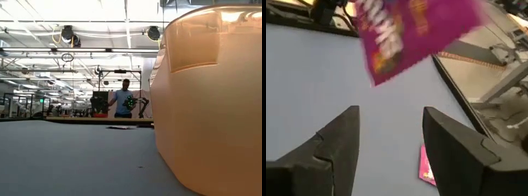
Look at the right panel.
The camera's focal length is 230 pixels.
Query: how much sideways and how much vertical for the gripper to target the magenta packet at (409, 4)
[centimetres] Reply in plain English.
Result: Pointing the fingers straight at the magenta packet at (409, 4) calls for a shift of 0.6 cm right and 4.9 cm up.
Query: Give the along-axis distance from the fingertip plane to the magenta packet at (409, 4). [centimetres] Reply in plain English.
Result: The approach depth from the fingertips to the magenta packet at (409, 4) is about 1.1 cm.
